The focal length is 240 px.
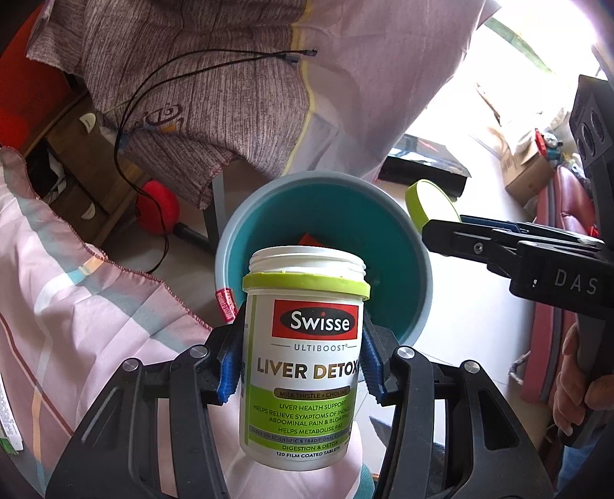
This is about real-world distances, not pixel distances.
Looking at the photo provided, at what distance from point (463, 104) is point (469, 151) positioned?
0.499 meters

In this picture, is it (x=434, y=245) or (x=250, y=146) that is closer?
(x=434, y=245)

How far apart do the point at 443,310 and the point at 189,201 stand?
2.521ft

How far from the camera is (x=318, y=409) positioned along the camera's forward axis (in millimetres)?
67

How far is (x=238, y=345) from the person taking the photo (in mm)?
87

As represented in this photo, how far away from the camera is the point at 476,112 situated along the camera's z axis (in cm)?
113.9

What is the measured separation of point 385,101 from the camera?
360 mm

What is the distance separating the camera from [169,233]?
0.642 meters

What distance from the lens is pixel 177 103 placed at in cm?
23.1

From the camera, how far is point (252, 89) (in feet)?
0.827

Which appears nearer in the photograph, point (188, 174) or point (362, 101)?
point (188, 174)

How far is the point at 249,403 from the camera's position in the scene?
73mm

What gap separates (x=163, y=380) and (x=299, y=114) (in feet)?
1.066

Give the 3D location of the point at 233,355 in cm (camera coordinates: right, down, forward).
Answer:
(-2.5, 4.0, 8.1)

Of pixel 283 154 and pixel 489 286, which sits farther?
pixel 489 286

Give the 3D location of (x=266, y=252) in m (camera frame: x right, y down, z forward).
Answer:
(-0.012, 0.001, 0.088)

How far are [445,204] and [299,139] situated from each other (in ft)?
0.788

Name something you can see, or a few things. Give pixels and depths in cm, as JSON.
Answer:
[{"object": "bin", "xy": [418, 303], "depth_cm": 23.1}, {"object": "open Swisse bottle", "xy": [303, 365], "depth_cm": 7.1}]
